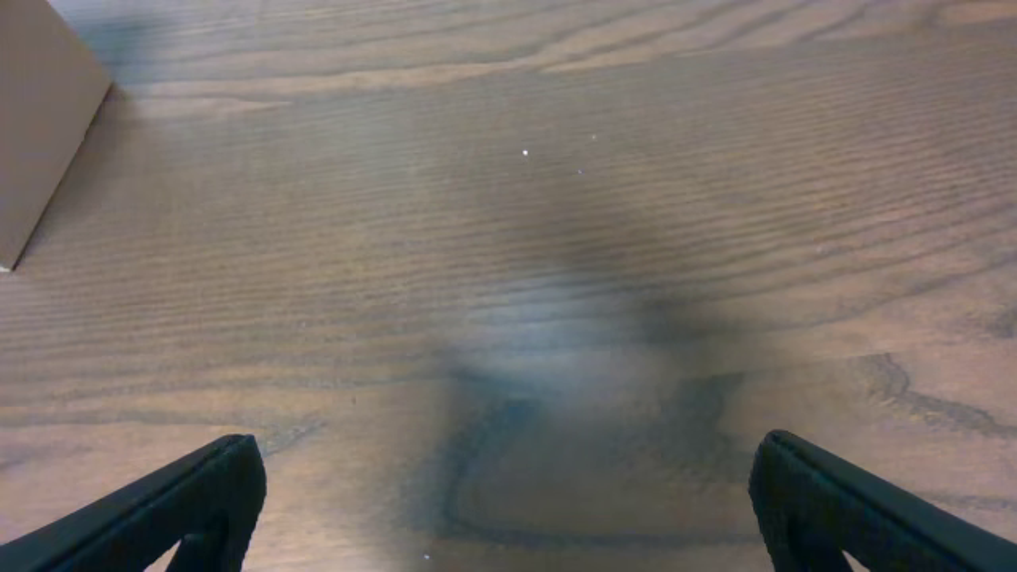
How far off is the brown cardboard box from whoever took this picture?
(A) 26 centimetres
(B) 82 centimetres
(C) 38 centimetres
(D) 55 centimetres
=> (A)
